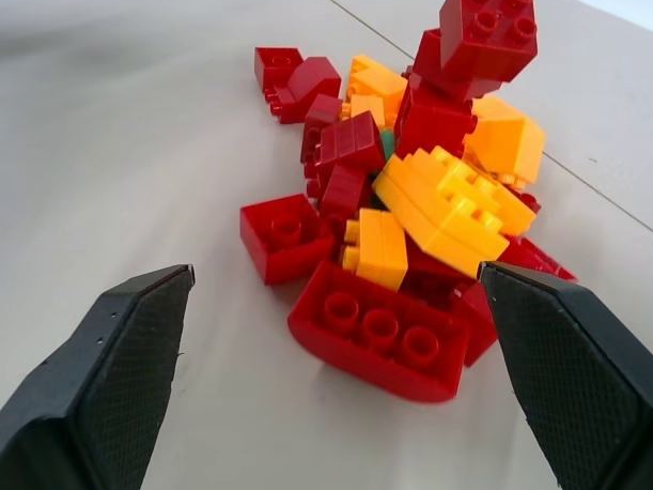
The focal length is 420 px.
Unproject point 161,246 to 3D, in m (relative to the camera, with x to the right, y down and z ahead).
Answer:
(-0.071, 0.001, 0.182)

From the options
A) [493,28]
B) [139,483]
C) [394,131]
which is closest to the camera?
[139,483]

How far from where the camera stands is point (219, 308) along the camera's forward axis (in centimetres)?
16.8

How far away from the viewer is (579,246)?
0.22 metres

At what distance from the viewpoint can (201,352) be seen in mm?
155

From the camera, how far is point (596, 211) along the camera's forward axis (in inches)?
9.65

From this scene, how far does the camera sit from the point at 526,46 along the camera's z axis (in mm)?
135

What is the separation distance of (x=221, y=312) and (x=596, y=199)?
22.8 cm

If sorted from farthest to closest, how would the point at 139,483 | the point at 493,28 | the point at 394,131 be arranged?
the point at 394,131
the point at 493,28
the point at 139,483

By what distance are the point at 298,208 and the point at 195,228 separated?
0.05m

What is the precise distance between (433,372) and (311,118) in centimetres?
13.3

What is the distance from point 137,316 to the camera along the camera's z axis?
0.07 meters

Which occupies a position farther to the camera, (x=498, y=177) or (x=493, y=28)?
(x=498, y=177)

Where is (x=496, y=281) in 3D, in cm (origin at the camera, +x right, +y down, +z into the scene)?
(4.0, 0.9, 9.9)

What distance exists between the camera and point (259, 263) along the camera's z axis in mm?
172

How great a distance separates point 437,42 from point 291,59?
0.413 ft

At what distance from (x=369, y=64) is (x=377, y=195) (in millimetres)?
99

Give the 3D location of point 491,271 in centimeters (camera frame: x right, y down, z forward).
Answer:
(4.0, 0.6, 10.3)

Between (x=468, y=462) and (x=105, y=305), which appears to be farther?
(x=468, y=462)

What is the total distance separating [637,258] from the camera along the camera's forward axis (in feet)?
0.73

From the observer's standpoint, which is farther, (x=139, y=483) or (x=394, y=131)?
(x=394, y=131)

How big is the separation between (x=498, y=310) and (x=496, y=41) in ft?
0.30

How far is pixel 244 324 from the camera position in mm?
165
